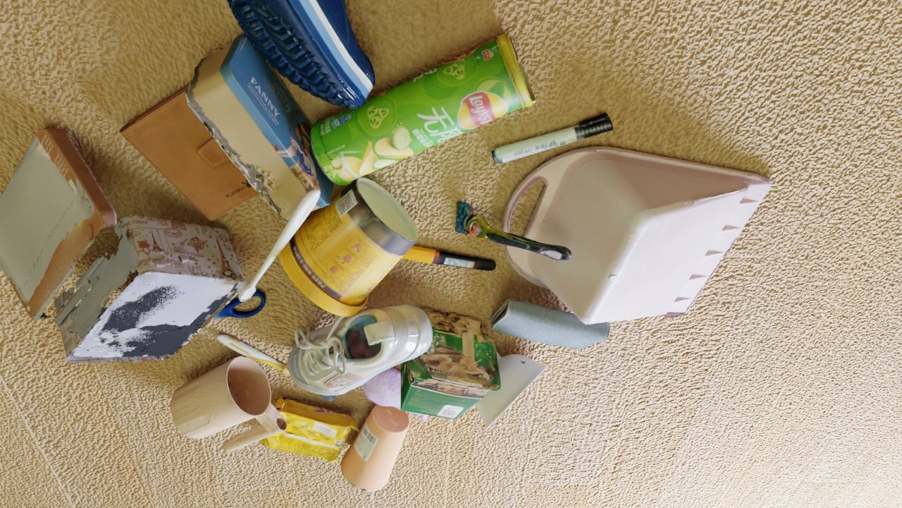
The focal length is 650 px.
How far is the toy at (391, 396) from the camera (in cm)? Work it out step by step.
Opposite edges: (394, 367), (424, 421)
Physical size ≈ 8.7 cm
Size in pixels = √((424 - 394)² + (421 - 367)²) = 62 px
Depth = focal length × physical size / size in pixels = 650 × 8.7 / 62 = 91.2 cm
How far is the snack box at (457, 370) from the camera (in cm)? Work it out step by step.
Opposite edges: (452, 313), (452, 419)
Physical size ≈ 13.8 cm
Size in pixels = 419 - 313 = 106 px
Depth = focal length × physical size / size in pixels = 650 × 13.8 / 106 = 84.6 cm
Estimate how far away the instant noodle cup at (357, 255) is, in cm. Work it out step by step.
Opposite edges: (391, 194), (306, 297)
Physical size ≈ 14.6 cm
Size in pixels = √((391 - 306)² + (297 - 194)²) = 134 px
Depth = focal length × physical size / size in pixels = 650 × 14.6 / 134 = 70.8 cm
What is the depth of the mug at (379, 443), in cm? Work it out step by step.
Opposite edges: (390, 406), (357, 488)
Physical size ≈ 13.0 cm
Size in pixels = √((390 - 357)² + (488 - 406)²) = 88 px
Depth = focal length × physical size / size in pixels = 650 × 13.0 / 88 = 96.0 cm
